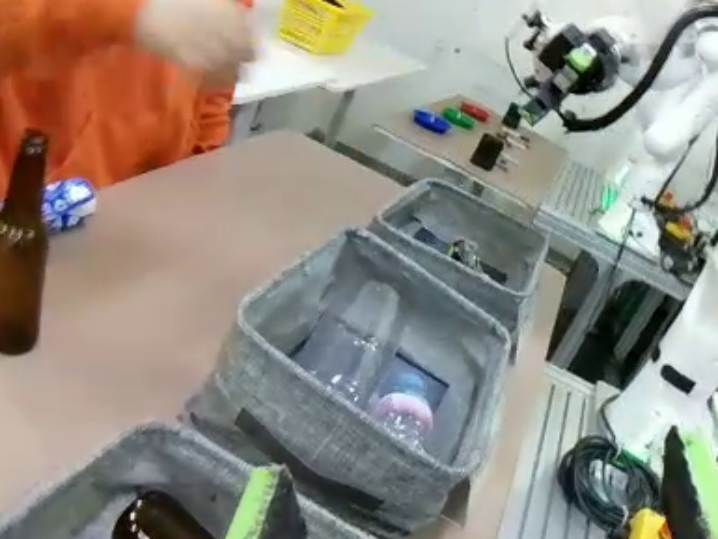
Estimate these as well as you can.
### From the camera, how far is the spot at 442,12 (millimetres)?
3466

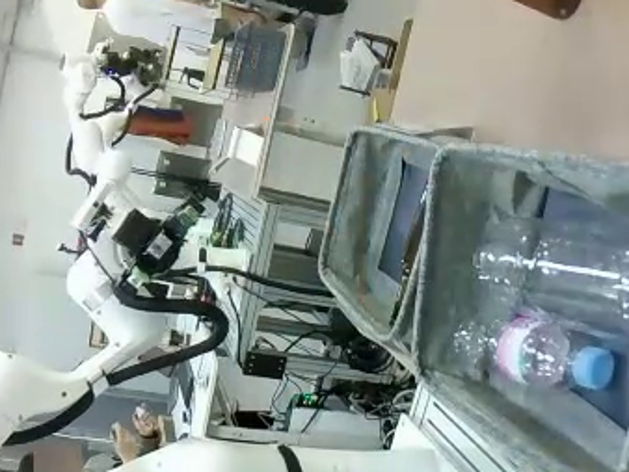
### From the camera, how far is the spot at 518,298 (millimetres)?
600

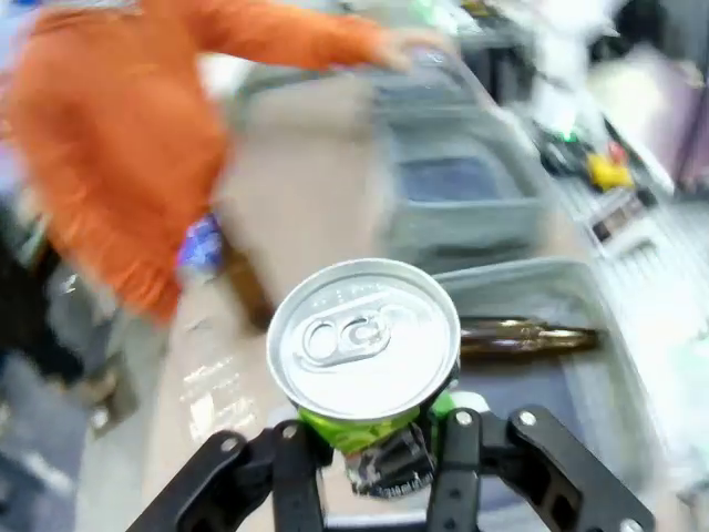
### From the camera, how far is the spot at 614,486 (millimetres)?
67

